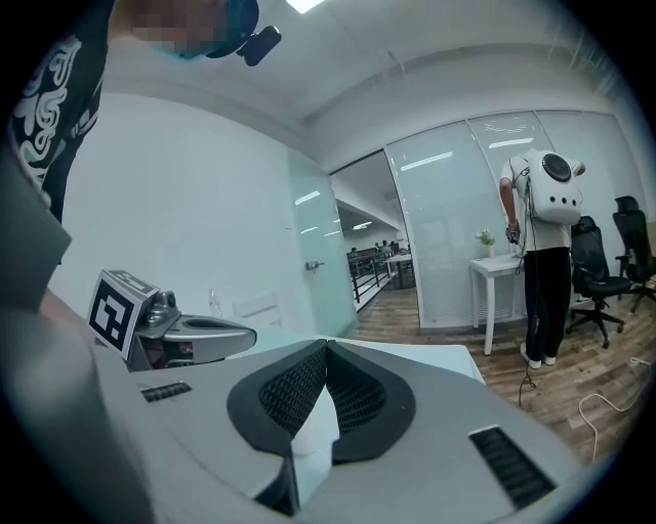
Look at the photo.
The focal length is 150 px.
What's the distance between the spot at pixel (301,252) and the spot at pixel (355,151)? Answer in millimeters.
1600 millimeters
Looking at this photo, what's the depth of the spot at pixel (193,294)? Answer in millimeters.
747 millimeters
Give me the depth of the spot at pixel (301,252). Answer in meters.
1.524 meters
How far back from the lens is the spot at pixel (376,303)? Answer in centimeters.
289.5 centimeters
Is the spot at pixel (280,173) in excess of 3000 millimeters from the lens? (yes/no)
no
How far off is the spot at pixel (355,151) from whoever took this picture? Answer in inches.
73.3 inches
